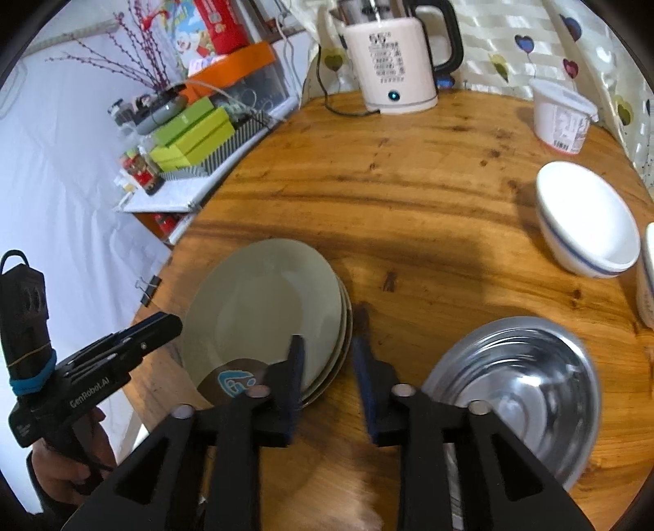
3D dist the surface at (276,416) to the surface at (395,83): 45.3 cm
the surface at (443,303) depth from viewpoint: 17.7 cm
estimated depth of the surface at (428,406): 6.8 cm
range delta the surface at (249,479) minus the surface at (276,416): -2.7 cm
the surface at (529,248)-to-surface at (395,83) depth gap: 14.2 cm
